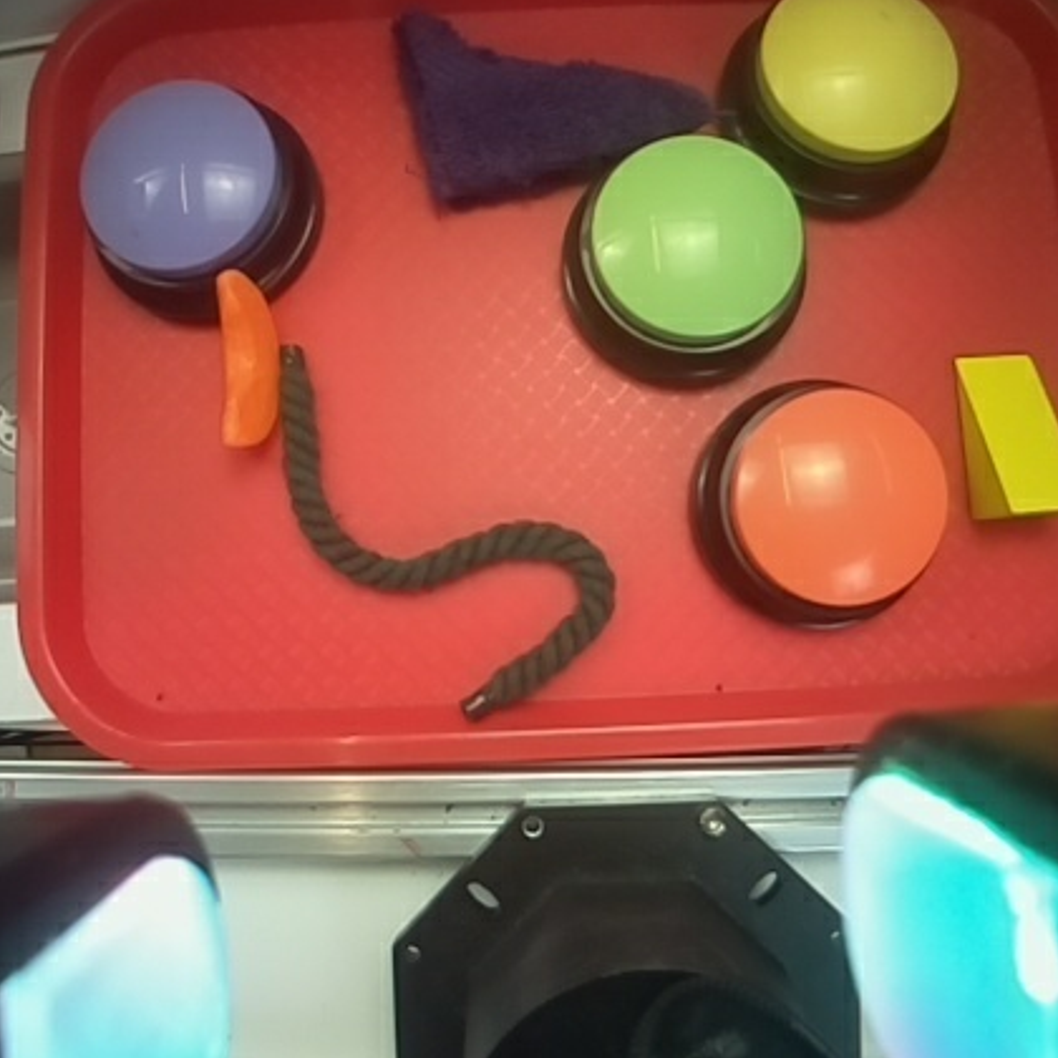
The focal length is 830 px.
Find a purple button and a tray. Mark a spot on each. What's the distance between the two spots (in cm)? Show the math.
Purple button: at (190, 175), depth ≈ 27.3 cm
Tray: at (154, 691), depth ≈ 29.2 cm
Gap in the image plane ≈ 17.8 cm
Depth gap = 29.2 - 27.3 = 1.9 cm
Straight-line distance = √(gap in the image plane² + depth gap²) = √(17.8² + 1.9²) = 17.9 cm
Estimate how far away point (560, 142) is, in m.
0.29
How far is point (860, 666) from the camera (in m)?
0.29
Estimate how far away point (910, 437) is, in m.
0.27
